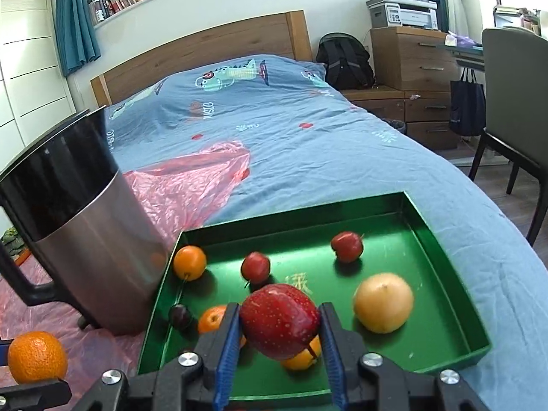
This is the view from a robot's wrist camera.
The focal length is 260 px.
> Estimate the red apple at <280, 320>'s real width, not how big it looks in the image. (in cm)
3.3 centimetres
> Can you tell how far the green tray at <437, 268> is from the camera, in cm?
23.5 centimetres
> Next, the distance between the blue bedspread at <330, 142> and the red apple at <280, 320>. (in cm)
51.9 centimetres
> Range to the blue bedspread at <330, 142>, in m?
0.544 metres
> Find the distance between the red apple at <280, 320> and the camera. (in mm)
102 millimetres
